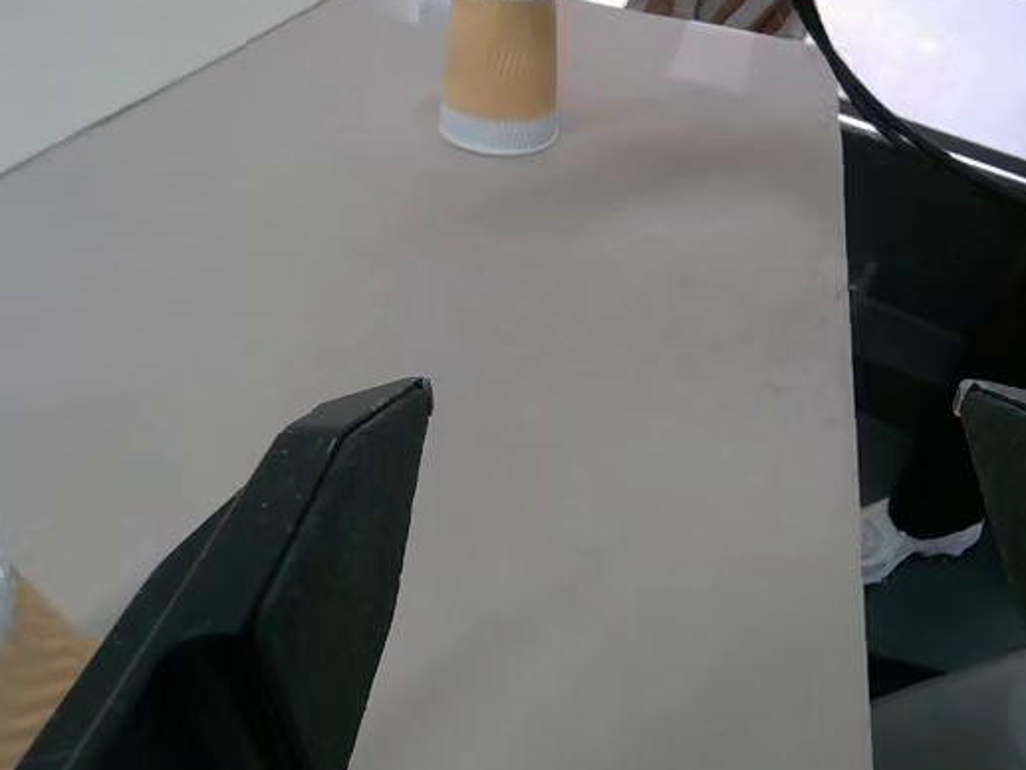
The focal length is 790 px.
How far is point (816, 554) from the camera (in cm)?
25.2
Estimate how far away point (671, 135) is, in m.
0.480
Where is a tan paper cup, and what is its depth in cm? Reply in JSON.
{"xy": [501, 52], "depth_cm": 41.0}
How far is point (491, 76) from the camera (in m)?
0.416
